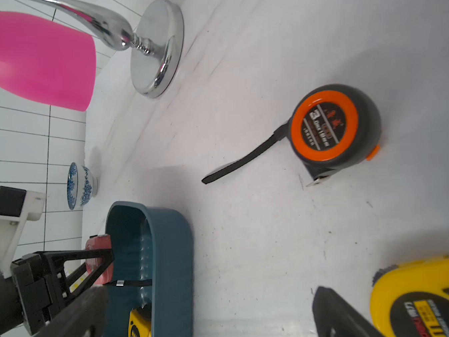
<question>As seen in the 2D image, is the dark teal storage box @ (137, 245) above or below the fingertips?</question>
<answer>above</answer>
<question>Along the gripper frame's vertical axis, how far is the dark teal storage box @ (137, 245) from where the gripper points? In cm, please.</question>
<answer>19.0 cm down</answer>
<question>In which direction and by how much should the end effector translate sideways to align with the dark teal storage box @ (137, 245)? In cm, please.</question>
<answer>12.7 cm left</answer>
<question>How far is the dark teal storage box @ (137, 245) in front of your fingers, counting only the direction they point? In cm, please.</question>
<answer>23.1 cm</answer>
